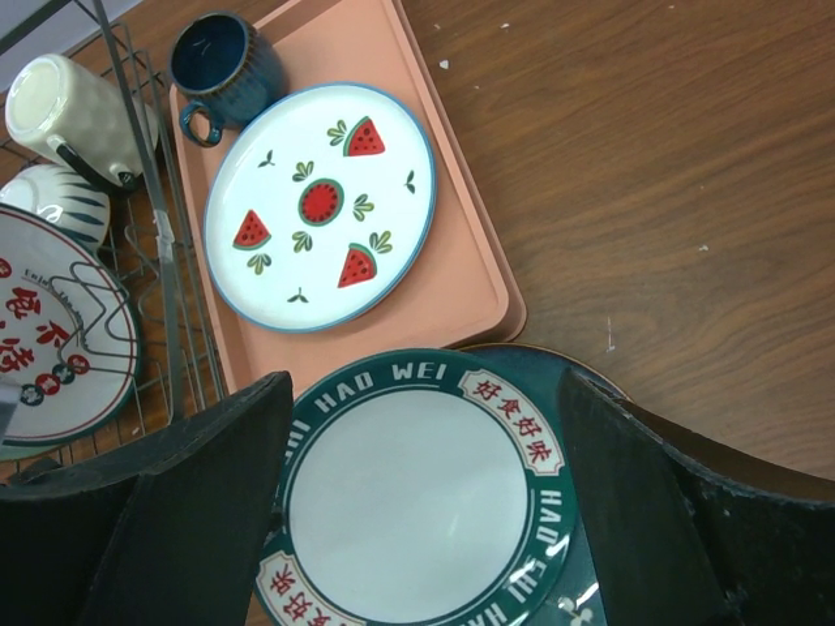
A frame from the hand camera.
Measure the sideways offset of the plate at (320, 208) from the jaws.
0.08 m left.
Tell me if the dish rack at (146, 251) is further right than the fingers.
No.
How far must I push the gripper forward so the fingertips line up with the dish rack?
0.29 m.
